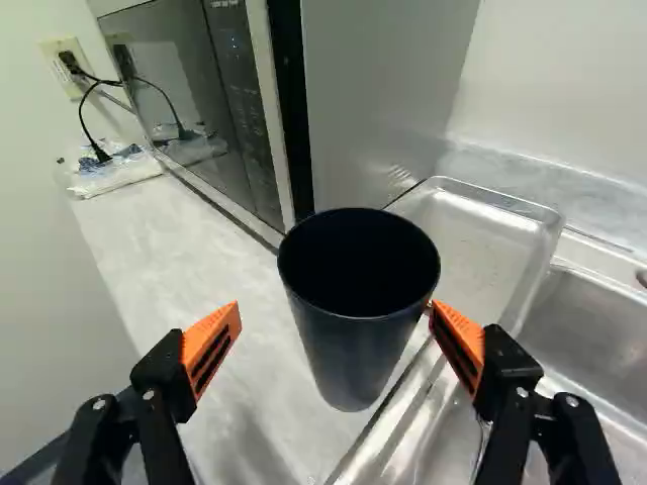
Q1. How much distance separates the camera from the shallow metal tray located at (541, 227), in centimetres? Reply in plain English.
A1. In camera coordinates, the shallow metal tray located at (541, 227) has a depth of 40.1 cm.

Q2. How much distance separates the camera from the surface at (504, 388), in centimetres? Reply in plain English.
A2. In camera coordinates, the surface at (504, 388) has a depth of 10.6 cm.

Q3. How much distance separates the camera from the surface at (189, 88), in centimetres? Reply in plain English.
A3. In camera coordinates, the surface at (189, 88) has a depth of 27.2 cm.

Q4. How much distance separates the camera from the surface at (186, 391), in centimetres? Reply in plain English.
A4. In camera coordinates, the surface at (186, 391) has a depth of 11.7 cm.

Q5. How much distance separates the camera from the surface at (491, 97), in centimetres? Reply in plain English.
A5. In camera coordinates, the surface at (491, 97) has a depth of 42.6 cm.

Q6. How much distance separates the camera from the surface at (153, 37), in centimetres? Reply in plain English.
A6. In camera coordinates, the surface at (153, 37) has a depth of 27.1 cm.

